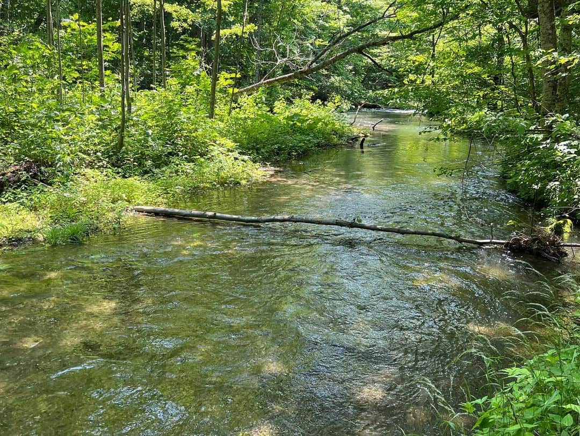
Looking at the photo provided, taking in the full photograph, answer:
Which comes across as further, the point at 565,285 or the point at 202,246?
the point at 202,246

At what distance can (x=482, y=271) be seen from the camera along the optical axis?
18.6ft

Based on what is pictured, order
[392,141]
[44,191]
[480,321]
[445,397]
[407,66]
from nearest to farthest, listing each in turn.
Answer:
[445,397] < [480,321] < [44,191] < [407,66] < [392,141]

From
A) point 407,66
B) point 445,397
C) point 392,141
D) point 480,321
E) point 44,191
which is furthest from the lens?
point 392,141

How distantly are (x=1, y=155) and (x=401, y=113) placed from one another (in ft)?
127

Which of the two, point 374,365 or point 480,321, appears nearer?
point 374,365

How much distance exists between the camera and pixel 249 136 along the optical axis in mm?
15070

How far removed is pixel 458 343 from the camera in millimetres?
4004

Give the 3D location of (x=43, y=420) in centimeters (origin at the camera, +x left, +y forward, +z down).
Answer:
(179, 286, 147)

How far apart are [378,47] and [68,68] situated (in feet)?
34.6

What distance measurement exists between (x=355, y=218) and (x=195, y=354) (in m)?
4.44

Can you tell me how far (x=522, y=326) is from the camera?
433 cm

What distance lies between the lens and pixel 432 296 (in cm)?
499

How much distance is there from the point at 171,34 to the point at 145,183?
25.7m

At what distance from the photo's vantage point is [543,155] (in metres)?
5.40

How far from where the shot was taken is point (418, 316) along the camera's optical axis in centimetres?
452

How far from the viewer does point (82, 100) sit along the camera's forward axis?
35.8 feet

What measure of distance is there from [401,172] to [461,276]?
320 inches

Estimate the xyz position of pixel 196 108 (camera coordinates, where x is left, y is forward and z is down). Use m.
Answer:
(3.26, 13.79, -3.85)

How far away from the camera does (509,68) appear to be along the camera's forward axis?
934cm

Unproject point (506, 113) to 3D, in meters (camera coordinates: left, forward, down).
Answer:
(-3.25, 5.93, -1.57)

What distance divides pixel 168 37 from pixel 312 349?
3163 cm

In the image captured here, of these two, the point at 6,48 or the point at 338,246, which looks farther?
the point at 6,48
